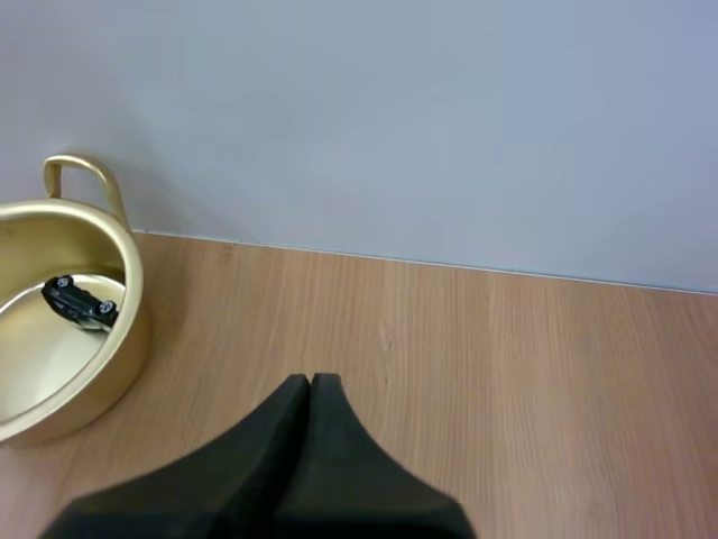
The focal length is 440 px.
> Tell me the distance from the camera to the pot @ <67, 338>. (Unit: cm) No need to be exact.
31
> depth of the car @ <82, 301>
(Unit: cm) No need to be exact.
31
> nearer the camera? point <536, 44> or point <663, 234>
point <536, 44>
